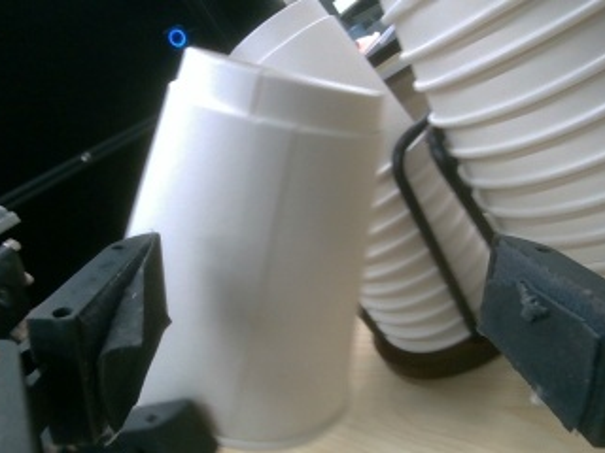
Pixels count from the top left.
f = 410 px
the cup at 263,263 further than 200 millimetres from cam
nope
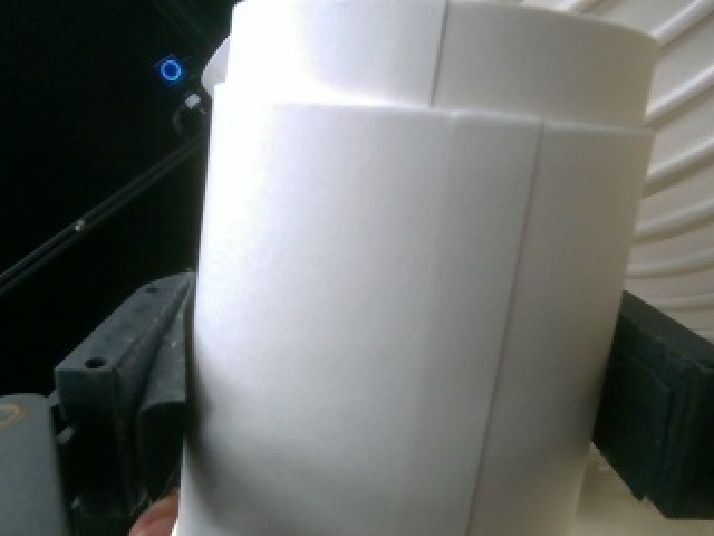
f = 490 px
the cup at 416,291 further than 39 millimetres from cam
yep
